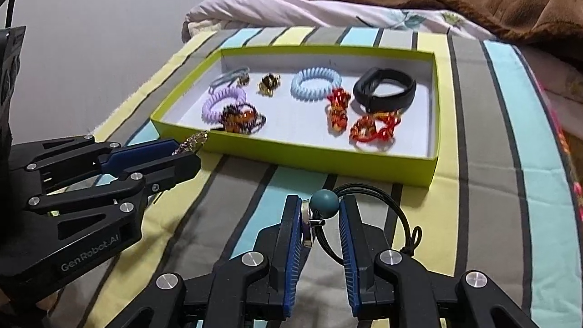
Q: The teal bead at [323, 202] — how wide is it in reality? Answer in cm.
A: 1.3 centimetres
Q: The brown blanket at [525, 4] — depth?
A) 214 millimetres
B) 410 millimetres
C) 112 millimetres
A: B)
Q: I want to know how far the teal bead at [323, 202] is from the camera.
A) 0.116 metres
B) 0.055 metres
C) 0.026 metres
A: A)
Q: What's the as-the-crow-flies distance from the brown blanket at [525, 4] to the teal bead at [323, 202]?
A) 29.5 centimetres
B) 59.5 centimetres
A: B)
